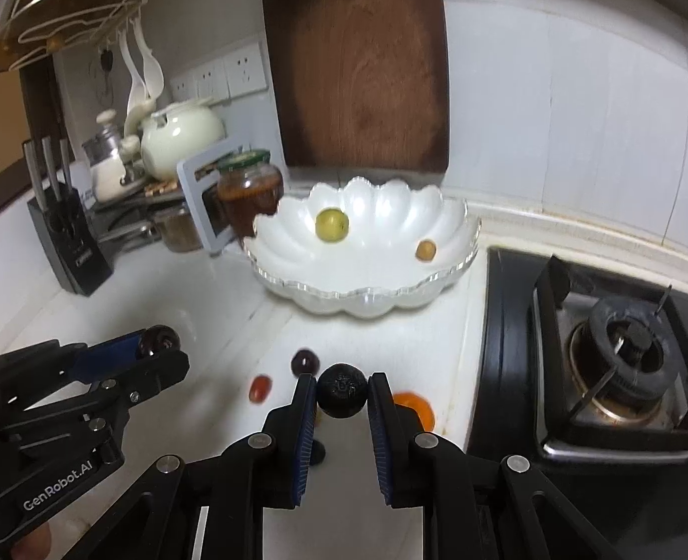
Depth-wise, point [588, 297] or point [298, 446]: which comes first?
point [298, 446]
Check: point [338, 207] nearer than 10 inches to camera?
No.
From where this photo was taken, how far away is point [208, 155]? [inches]
16.4
